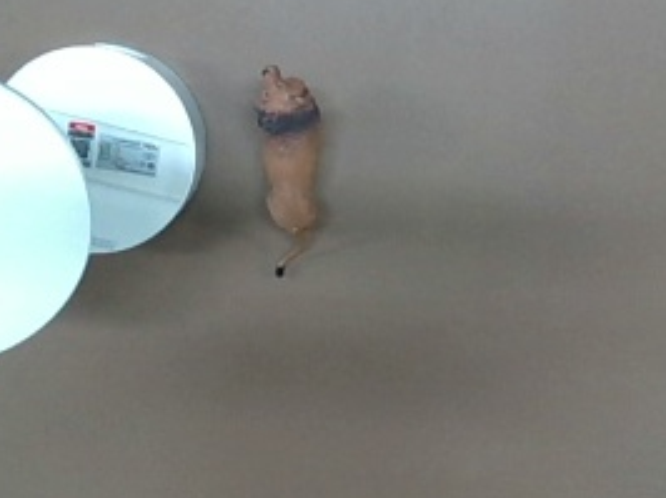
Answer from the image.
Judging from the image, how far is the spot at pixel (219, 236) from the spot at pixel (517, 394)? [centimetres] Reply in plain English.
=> Straight-line distance, the spot at pixel (219, 236) to the spot at pixel (517, 394): 20.9 centimeters.
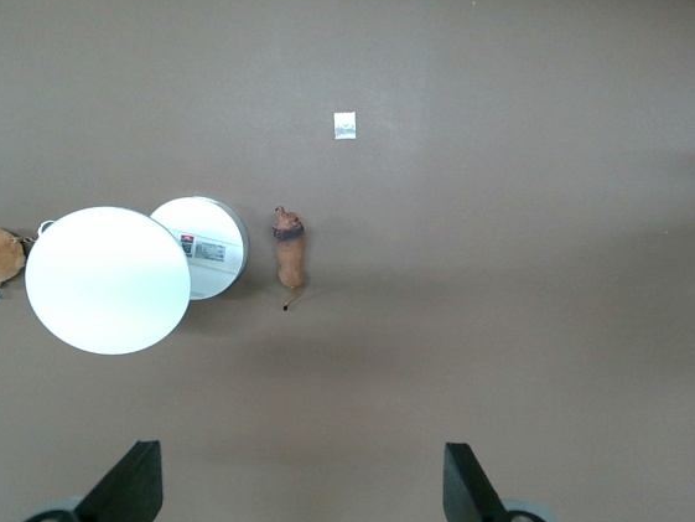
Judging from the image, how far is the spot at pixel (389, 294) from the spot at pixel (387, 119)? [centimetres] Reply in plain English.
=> Straight-line distance, the spot at pixel (389, 294) to the spot at pixel (387, 119): 20.7 centimeters.
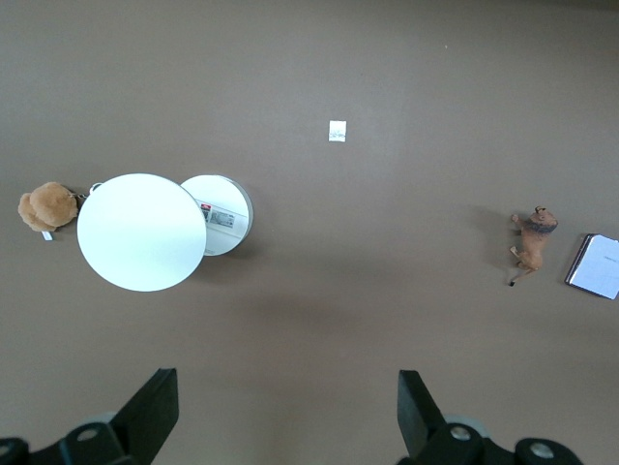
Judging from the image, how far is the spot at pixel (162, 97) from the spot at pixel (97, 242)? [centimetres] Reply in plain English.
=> Straight-line distance, the spot at pixel (162, 97) to the spot at pixel (97, 242): 28.6 centimeters.
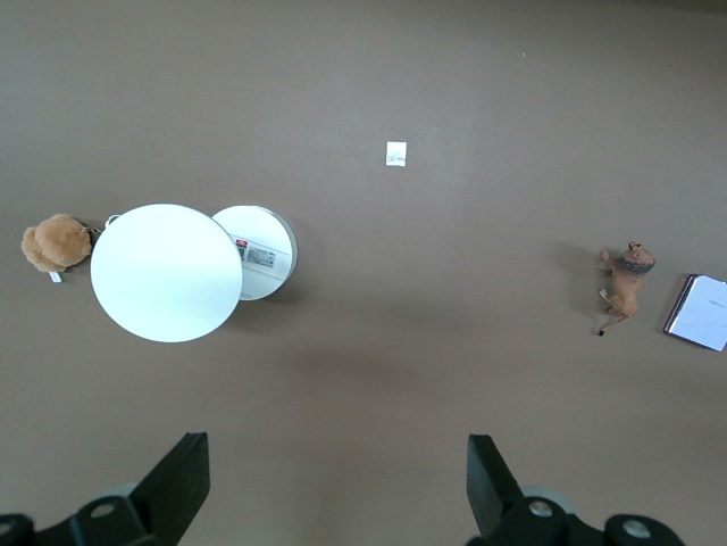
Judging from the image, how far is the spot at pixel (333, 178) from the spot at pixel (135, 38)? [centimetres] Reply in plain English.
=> Straight-line distance, the spot at pixel (333, 178) to the spot at pixel (135, 38): 29.3 centimeters.
